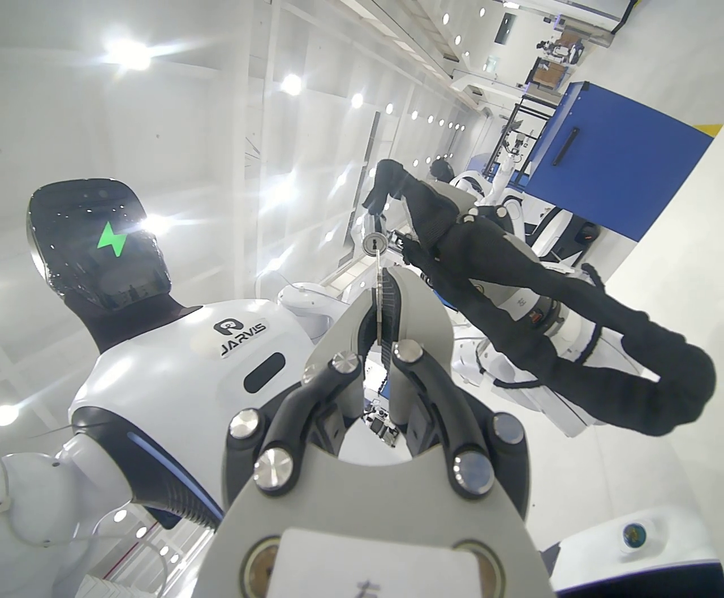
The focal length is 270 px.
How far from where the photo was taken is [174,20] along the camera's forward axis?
227.9 cm

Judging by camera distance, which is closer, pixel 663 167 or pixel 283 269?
pixel 663 167

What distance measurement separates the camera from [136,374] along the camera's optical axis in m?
0.298

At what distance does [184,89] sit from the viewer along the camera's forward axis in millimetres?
2580

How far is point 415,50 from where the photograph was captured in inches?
187.66

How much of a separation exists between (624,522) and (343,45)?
5316 millimetres

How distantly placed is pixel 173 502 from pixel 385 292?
37.7 cm

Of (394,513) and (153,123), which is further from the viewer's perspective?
(153,123)

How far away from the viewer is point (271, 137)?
11.802ft

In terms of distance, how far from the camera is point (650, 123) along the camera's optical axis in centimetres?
100.6

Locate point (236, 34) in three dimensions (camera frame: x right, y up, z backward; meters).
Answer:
(-1.461, 2.715, -2.730)

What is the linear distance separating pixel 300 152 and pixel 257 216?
1.167 meters

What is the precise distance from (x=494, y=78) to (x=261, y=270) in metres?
6.458

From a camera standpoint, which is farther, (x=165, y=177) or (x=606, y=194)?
(x=165, y=177)

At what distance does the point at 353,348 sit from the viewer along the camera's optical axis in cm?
9.5

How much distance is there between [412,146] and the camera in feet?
20.909

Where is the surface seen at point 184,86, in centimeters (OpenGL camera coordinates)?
(-189.8, 202.4, -257.3)
